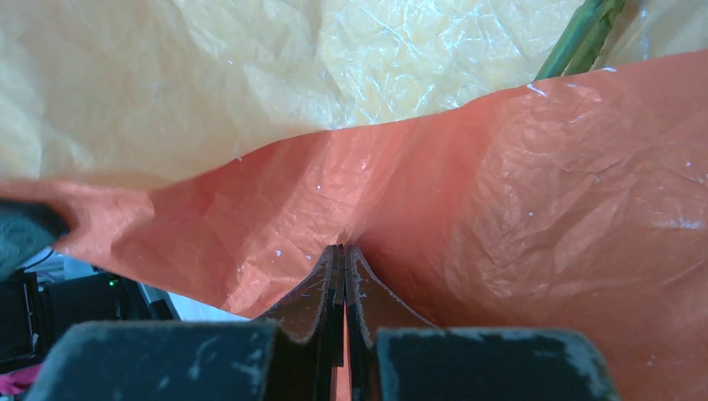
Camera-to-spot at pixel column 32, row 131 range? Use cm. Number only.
12
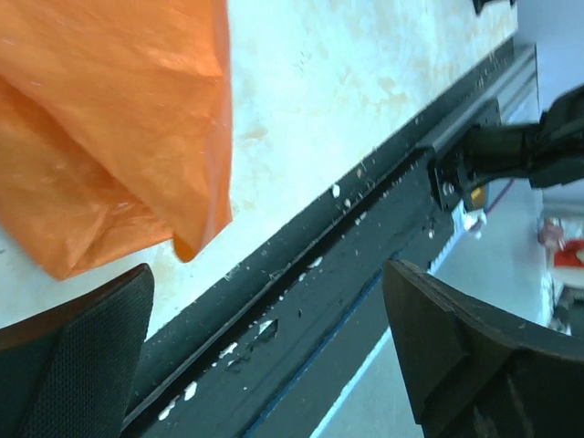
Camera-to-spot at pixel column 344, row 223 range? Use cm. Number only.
33
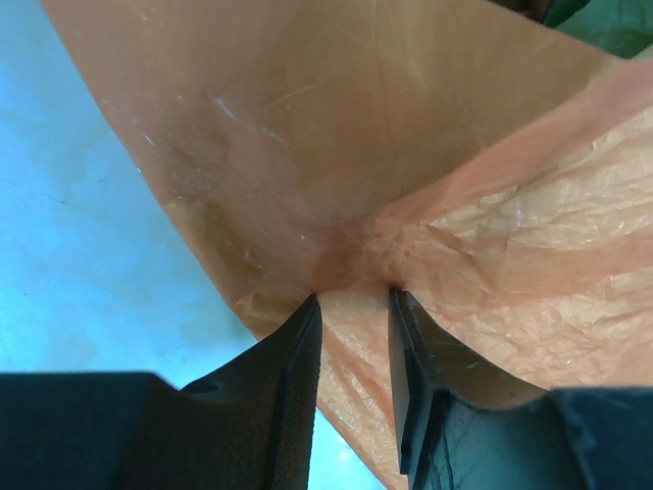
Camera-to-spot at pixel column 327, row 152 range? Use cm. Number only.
12
